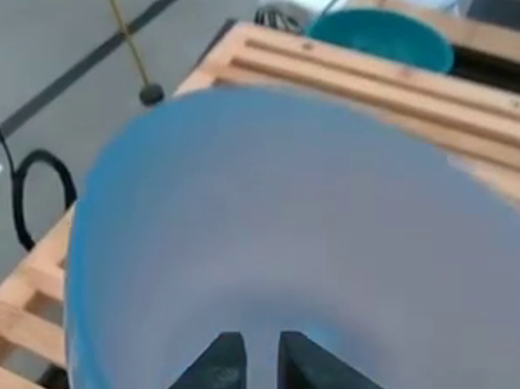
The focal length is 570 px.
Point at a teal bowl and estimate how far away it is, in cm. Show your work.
Position in the image: (381, 33)
Endpoints: (322, 16), (452, 53)
Size in pixels = √((452 − 322)² + (53 − 16)²) = 135 px
Physical size ≈ 14.4 cm
Depth = focal length × physical size ÷ size in pixels = 570 × 14.4 ÷ 135 = 60.8 cm
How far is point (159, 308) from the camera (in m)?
0.18
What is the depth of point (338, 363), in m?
0.09
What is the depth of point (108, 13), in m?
2.31
